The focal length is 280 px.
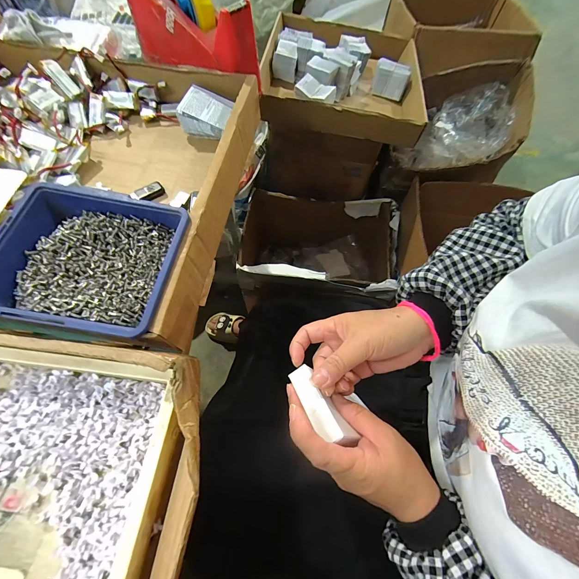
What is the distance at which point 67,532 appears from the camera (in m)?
0.189

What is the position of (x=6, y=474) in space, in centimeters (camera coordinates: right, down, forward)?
(-20.6, 13.5, 20.4)

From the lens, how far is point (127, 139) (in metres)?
0.366

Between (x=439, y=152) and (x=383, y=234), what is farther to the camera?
(x=383, y=234)

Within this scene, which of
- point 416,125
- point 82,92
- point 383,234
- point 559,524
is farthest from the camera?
point 383,234

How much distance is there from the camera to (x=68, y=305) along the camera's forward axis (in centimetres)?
22.2

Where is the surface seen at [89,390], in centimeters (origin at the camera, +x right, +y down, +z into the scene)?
(-16.1, 8.2, 22.6)

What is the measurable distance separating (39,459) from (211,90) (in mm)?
430

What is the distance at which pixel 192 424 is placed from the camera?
0.678ft

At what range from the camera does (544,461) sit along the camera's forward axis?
0.561 feet

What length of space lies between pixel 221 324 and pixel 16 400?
29.59 inches

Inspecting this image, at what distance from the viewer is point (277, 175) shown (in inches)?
33.38

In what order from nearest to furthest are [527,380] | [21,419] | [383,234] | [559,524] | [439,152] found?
1. [559,524]
2. [527,380]
3. [21,419]
4. [439,152]
5. [383,234]

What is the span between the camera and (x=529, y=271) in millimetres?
218

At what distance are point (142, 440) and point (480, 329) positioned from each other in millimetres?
278

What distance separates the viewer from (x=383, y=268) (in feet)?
2.878

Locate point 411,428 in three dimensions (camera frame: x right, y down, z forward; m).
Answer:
(0.137, 0.157, 0.316)

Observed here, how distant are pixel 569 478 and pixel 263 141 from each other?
0.854 m

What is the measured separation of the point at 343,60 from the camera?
0.626 m

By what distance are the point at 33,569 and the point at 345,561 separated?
1.023 feet

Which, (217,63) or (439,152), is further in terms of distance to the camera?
(439,152)

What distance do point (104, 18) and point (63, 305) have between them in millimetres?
1158

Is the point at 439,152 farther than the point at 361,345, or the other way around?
the point at 439,152
